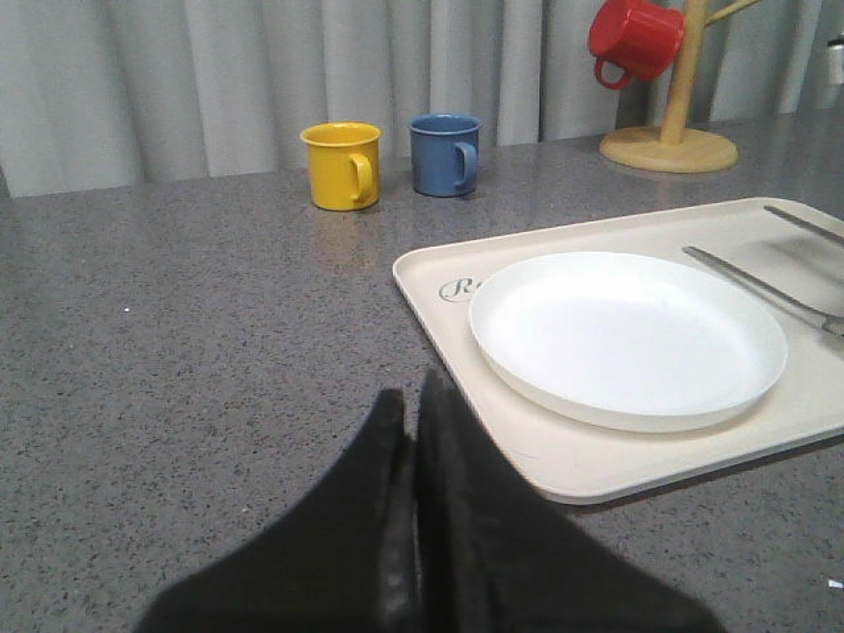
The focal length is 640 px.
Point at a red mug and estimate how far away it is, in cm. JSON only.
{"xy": [637, 40], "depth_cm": 65.2}
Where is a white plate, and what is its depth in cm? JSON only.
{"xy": [620, 329], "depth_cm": 42.1}
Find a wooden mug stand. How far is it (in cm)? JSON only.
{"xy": [674, 132], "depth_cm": 74.9}
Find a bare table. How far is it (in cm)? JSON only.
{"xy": [197, 343], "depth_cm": 42.3}
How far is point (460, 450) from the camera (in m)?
0.094
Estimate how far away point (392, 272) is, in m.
0.508
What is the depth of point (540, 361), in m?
0.389
